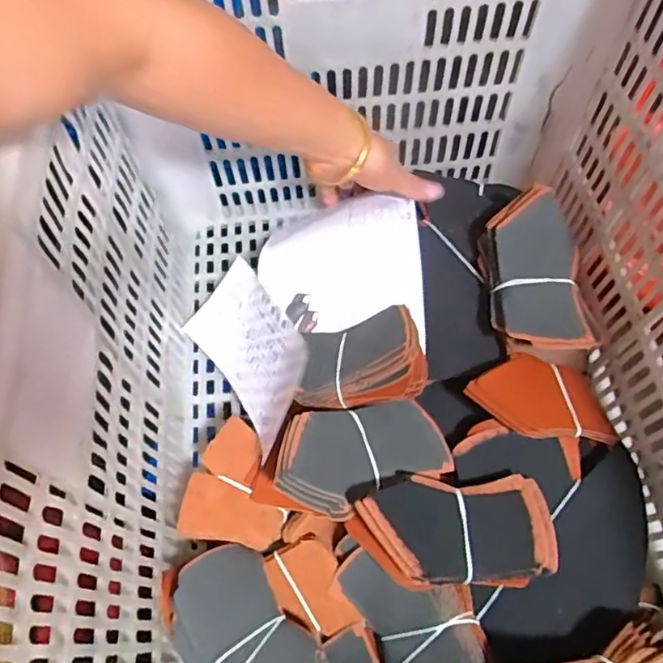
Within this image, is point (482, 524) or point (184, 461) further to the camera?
point (184, 461)

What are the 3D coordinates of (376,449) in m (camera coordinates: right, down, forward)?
(0.036, 0.095, 0.467)

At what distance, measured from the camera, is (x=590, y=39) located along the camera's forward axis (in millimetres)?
473

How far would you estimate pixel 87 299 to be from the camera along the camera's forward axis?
1.227ft

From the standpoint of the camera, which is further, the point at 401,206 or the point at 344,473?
the point at 401,206

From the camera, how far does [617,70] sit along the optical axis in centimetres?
46.6

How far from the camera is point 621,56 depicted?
1.493 ft

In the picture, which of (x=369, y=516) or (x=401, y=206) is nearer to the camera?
(x=369, y=516)

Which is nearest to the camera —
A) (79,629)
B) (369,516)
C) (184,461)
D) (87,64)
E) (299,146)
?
(87,64)

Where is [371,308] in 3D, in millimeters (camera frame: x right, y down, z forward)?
(37, -22, 539)

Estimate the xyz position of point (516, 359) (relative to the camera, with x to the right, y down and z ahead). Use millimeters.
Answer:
(160, 24, 505)

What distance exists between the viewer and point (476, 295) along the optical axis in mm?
548

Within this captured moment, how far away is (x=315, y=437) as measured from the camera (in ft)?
1.476

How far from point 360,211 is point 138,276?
0.703ft

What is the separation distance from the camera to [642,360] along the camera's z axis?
1.551 ft

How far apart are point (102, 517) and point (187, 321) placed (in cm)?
26.3

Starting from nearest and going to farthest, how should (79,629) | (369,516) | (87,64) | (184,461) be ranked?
(87,64) → (79,629) → (369,516) → (184,461)

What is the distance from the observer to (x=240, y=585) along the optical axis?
0.437 meters

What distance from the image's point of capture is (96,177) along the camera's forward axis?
412mm

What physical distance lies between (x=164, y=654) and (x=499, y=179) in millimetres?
541

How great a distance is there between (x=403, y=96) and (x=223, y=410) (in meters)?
0.340

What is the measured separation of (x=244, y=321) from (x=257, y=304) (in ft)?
0.080

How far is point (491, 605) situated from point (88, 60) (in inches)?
16.95
